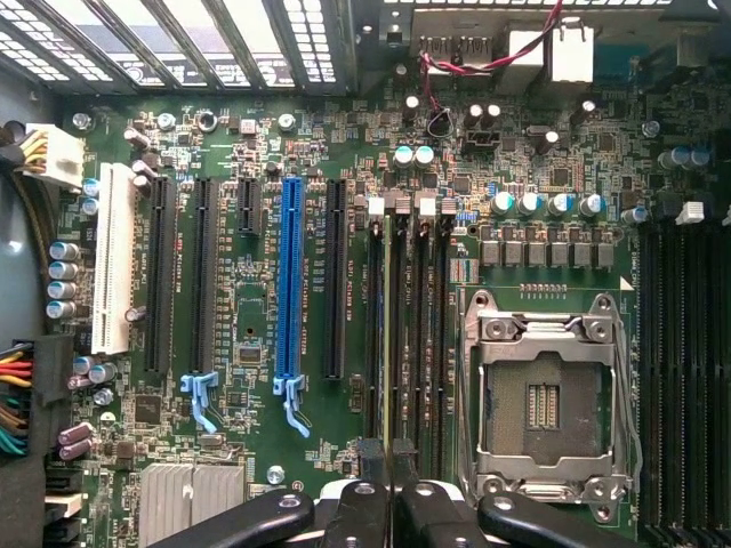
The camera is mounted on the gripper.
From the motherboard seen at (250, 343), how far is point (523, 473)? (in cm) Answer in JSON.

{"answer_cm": 13.8}

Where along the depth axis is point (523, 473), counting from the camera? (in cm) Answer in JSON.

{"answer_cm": 20.0}

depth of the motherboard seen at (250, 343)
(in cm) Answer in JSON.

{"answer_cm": 21.2}

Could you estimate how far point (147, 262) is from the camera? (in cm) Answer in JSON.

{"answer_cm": 21.5}

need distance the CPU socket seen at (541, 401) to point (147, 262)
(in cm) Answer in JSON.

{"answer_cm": 19.6}

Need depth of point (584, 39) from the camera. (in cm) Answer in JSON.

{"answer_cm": 18.3}

